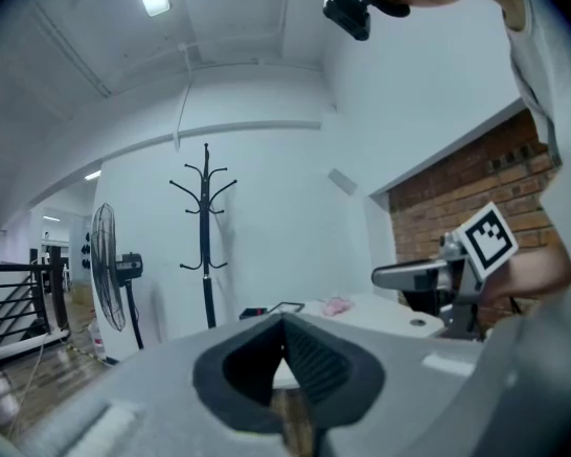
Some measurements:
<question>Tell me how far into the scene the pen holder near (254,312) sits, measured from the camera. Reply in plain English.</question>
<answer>The estimated depth of the pen holder near (254,312) from the camera is 51.7 cm.</answer>
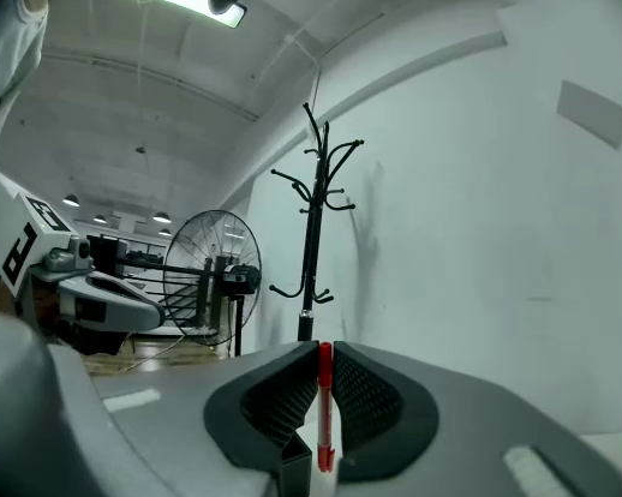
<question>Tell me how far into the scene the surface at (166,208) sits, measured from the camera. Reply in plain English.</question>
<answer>The estimated depth of the surface at (166,208) from the camera is 460.6 cm.</answer>
